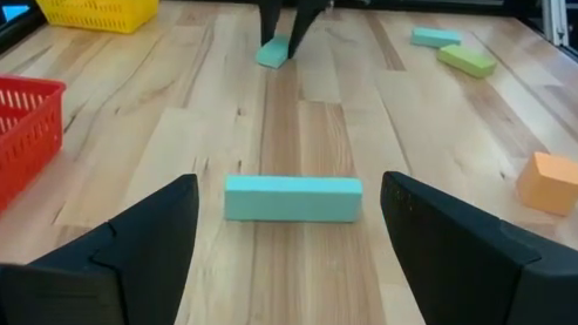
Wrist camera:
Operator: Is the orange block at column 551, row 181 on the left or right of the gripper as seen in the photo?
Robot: right
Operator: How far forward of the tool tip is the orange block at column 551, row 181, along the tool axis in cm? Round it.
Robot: 14
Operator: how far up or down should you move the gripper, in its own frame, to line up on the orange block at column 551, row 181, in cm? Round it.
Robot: down: 7
